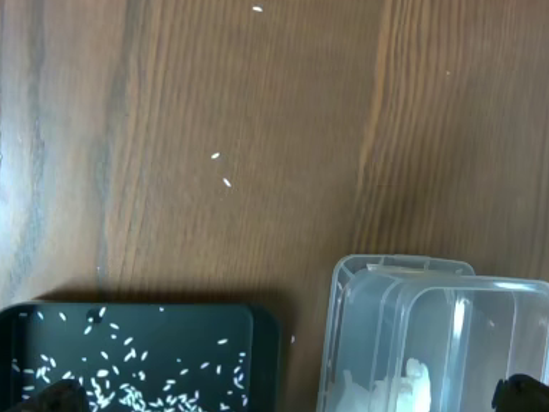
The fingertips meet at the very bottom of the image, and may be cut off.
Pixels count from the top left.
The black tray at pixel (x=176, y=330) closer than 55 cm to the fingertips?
yep
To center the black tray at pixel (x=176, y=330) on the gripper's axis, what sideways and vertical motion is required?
8.4 cm to the left, then 14.3 cm down
